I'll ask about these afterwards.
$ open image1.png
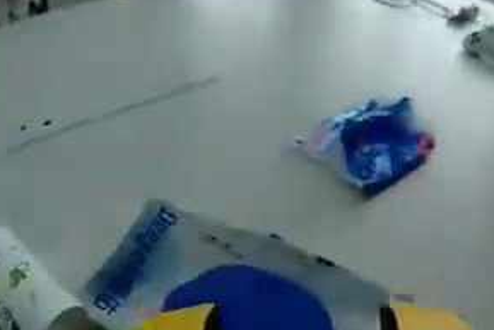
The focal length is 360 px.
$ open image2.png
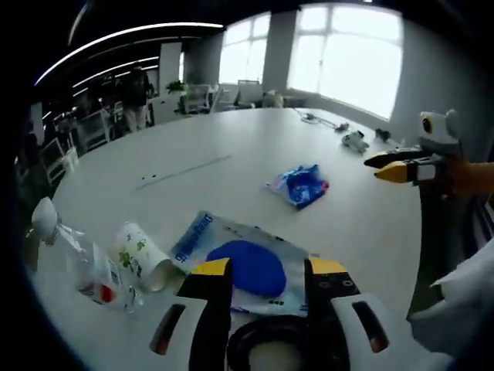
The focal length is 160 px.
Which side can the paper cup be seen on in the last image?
left
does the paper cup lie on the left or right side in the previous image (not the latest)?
left
